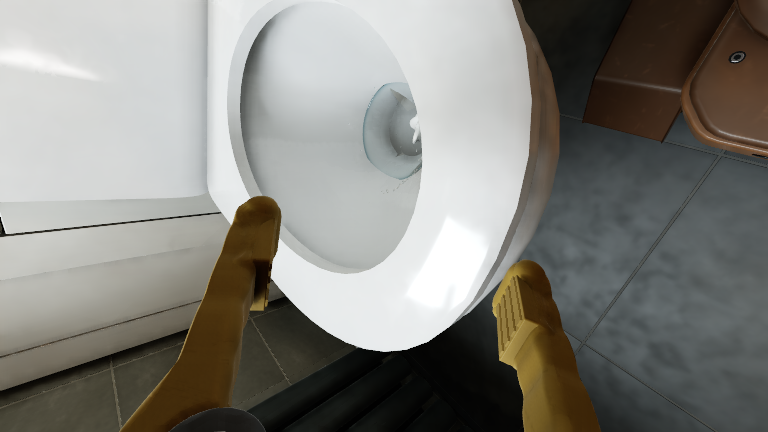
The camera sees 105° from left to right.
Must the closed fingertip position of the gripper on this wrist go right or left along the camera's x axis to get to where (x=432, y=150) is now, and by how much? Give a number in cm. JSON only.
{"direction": "right", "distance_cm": 2.3}

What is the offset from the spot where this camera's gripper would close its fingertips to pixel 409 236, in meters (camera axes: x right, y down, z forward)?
(0.012, -0.005, 0.053)

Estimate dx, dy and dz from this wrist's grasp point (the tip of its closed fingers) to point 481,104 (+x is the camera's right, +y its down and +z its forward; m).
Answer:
(0.043, -0.072, 0.010)

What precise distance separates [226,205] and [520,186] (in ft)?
1.363

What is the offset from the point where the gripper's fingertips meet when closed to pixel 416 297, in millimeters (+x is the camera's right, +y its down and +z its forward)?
(17, 35, 55)

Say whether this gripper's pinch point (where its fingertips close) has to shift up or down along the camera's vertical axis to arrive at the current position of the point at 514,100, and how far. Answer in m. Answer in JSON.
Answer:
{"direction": "up", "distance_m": 0.069}

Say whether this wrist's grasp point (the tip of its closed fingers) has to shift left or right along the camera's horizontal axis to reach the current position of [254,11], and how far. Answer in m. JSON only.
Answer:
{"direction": "left", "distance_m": 0.134}

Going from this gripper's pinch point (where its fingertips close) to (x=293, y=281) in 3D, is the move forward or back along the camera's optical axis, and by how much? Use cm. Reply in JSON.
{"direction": "forward", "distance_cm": 17.6}

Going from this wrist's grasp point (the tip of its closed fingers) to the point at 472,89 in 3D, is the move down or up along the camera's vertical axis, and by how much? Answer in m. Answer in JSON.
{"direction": "up", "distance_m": 0.080}

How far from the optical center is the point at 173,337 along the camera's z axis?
698 mm

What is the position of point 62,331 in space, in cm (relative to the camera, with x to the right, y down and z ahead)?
(-58.7, 21.1, 54.2)

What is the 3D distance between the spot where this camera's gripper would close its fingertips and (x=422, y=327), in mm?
80

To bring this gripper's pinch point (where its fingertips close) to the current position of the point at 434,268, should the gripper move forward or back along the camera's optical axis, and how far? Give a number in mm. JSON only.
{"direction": "forward", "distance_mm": 42}

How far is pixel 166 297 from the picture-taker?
0.644 metres

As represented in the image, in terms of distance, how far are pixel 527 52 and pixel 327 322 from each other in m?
0.249

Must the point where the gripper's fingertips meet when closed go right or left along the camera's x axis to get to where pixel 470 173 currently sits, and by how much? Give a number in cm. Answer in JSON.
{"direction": "right", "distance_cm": 4.0}

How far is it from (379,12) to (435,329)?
0.652 feet

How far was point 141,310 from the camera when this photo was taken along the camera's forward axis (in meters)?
0.621

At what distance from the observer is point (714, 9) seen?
0.274 metres

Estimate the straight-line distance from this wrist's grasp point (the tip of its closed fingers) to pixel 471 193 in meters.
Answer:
0.054
